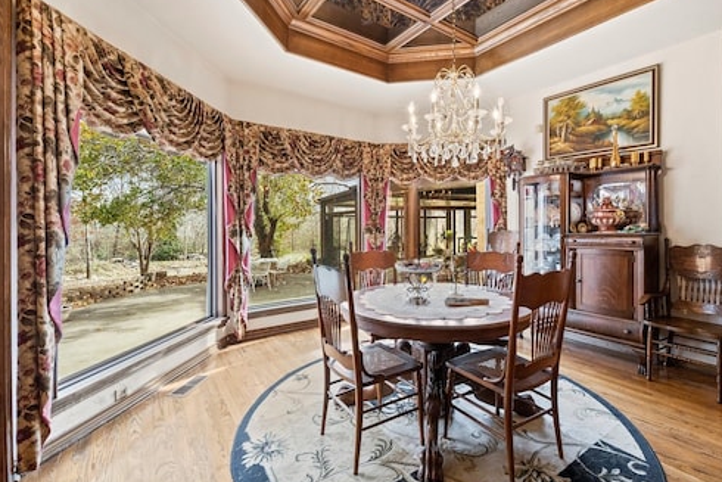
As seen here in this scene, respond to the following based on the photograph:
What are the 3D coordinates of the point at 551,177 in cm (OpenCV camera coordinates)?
(208, -69, 363)

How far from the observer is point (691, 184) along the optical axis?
114 inches

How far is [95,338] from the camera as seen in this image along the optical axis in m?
2.73

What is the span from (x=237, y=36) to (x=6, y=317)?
2.49m

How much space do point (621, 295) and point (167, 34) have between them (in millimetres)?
4490

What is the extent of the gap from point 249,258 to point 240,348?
3.11 ft

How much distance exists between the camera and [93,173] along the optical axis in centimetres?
262

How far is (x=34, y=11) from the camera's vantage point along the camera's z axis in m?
1.83

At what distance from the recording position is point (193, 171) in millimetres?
3630

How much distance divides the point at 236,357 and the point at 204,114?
2327 mm

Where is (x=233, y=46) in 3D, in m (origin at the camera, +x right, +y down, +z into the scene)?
(-1.13, -1.76, 3.17)

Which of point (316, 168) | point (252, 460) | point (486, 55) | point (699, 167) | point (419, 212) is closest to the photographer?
point (252, 460)

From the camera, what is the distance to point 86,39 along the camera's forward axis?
2.13 metres

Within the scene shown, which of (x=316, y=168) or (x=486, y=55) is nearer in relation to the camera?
(x=486, y=55)

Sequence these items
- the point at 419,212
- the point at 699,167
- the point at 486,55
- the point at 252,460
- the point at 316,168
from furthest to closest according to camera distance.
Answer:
the point at 419,212, the point at 316,168, the point at 486,55, the point at 699,167, the point at 252,460

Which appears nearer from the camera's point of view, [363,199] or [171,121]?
[171,121]

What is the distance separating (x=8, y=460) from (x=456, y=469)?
7.24ft

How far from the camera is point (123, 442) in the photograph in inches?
88.6

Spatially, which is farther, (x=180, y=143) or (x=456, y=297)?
(x=180, y=143)

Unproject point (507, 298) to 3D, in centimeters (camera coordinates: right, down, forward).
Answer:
(97, 37, 225)

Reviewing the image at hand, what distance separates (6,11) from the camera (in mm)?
1739

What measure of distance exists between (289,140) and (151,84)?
5.52 ft

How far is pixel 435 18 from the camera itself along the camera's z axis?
10.1ft
